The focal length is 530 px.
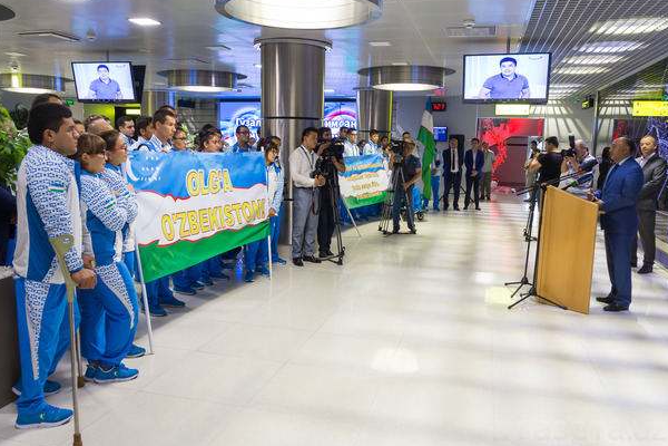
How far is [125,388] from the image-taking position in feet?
10.8

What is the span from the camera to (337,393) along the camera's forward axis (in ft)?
10.8

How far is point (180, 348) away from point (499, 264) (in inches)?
184

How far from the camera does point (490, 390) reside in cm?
337

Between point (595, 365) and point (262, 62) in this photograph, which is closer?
point (595, 365)

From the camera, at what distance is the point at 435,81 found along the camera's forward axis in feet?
40.1

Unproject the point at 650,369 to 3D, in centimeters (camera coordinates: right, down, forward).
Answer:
(228, 105, 380)

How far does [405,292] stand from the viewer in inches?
223

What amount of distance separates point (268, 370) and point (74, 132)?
1925 millimetres

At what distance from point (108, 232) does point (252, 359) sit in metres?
1.33

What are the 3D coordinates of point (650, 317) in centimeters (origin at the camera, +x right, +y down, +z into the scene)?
(303, 90, 506)

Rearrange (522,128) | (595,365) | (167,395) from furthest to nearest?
(522,128) → (595,365) → (167,395)

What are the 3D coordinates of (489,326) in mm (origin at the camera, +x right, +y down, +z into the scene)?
(1365, 905, 4644)

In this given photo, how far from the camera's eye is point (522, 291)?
5872 millimetres

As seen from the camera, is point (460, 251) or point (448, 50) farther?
point (448, 50)

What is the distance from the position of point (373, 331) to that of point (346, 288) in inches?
54.7

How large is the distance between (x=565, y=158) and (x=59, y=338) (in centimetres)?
759

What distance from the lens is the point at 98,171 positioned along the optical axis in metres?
3.09

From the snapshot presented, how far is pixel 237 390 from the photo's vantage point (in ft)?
10.8

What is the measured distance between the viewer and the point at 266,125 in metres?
8.20

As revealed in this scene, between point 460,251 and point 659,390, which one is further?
point 460,251

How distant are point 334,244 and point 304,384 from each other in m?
4.98

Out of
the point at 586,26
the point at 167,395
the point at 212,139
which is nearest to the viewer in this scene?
the point at 167,395
